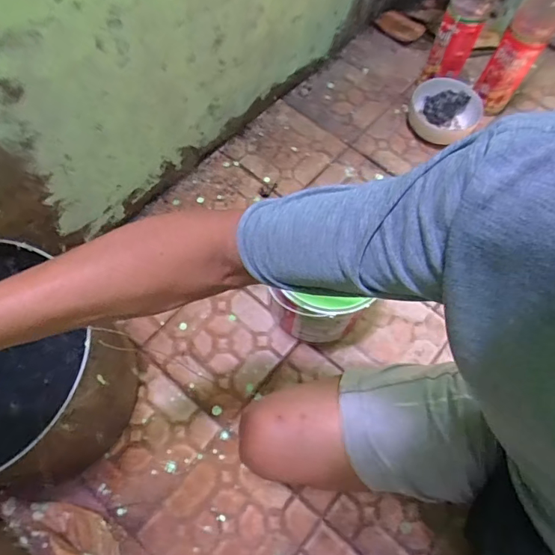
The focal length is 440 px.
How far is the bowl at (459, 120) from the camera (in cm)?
97.0
